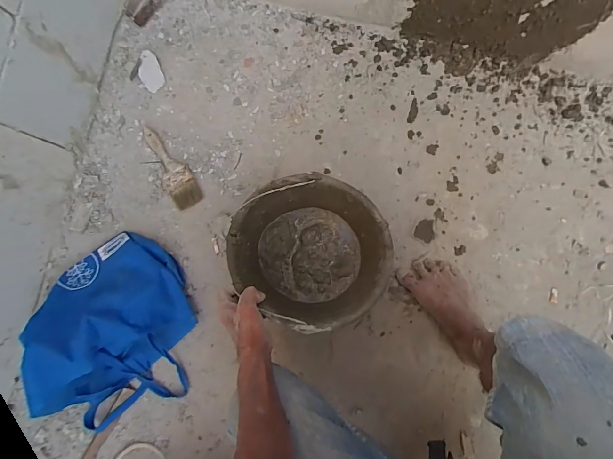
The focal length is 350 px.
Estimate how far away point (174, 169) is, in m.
0.74
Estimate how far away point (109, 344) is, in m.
0.61
